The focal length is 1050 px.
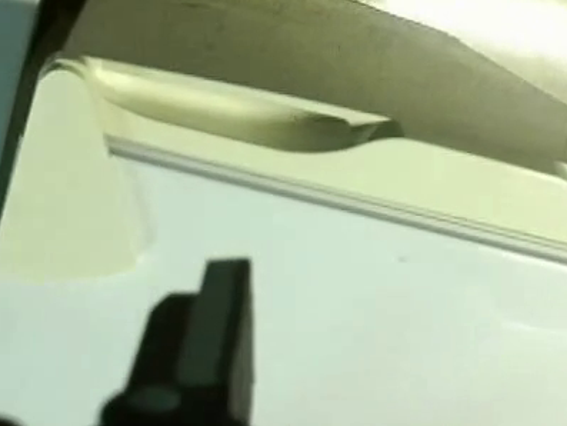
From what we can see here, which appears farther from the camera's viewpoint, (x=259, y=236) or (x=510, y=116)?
(x=510, y=116)

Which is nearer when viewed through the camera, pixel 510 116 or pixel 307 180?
pixel 307 180

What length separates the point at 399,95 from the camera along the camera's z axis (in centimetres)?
69.9

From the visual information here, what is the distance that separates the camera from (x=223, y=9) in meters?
0.919

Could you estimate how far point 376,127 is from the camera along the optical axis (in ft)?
1.881

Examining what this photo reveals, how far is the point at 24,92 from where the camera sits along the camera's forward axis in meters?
0.661

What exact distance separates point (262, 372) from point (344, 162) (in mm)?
130

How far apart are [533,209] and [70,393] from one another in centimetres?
26.8

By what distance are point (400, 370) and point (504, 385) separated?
63 mm

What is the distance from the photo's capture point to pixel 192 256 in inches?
21.94

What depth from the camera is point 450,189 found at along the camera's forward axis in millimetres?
560

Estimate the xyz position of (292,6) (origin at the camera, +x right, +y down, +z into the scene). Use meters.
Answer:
(0.010, -0.221, 1.116)

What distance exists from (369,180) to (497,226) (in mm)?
77

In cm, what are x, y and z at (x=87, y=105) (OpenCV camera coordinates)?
(-9.6, -5.3, 52.2)

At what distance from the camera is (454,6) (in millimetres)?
1382

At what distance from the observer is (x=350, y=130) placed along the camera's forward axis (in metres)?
0.569

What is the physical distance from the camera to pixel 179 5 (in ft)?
2.842

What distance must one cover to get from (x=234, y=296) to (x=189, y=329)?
0.010m

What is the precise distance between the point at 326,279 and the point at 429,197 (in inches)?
2.80

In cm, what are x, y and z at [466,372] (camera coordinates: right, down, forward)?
(10.5, 9.1, 59.6)
